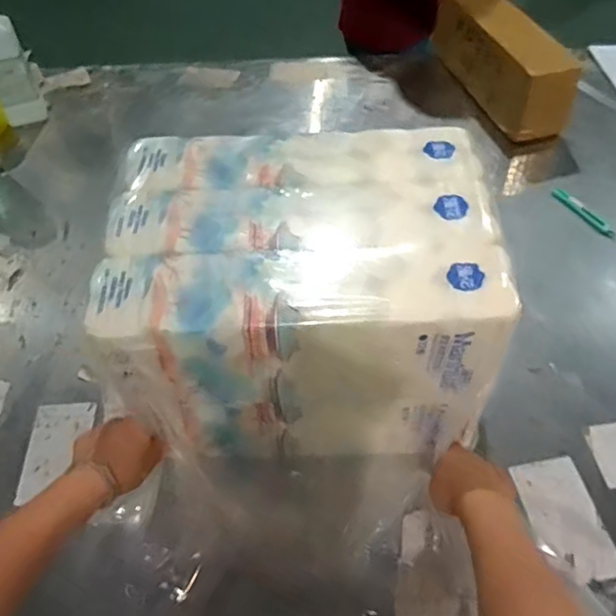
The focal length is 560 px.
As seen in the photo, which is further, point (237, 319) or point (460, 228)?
point (460, 228)

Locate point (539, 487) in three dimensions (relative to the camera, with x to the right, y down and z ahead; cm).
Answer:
(26.4, 20.3, 64.5)

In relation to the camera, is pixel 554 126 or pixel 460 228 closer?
pixel 460 228

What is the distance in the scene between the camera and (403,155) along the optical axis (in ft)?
2.011

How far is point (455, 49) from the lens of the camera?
3.764ft

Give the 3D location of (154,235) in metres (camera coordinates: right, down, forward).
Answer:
(-0.148, -0.071, 0.540)

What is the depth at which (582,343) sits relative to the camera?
2.507 ft

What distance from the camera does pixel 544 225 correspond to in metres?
0.908

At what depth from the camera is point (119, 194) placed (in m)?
0.579

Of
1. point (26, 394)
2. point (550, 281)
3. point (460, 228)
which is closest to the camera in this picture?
point (460, 228)

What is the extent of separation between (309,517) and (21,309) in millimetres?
536

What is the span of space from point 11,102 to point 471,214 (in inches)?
39.16

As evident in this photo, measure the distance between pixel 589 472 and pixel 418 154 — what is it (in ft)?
1.348

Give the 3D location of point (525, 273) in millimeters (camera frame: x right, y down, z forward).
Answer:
(332, -53, 857)

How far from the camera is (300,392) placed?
55.1cm

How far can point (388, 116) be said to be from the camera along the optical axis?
1.109m

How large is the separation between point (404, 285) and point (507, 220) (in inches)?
19.62

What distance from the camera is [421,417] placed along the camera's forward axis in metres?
0.604

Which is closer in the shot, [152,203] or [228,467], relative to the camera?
[152,203]

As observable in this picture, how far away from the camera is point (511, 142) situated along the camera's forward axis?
3.472ft

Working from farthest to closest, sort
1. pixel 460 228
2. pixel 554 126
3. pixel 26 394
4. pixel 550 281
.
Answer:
pixel 554 126 > pixel 550 281 > pixel 26 394 > pixel 460 228

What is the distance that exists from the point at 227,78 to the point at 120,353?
3.022ft

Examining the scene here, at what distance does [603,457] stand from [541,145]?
2.036 feet
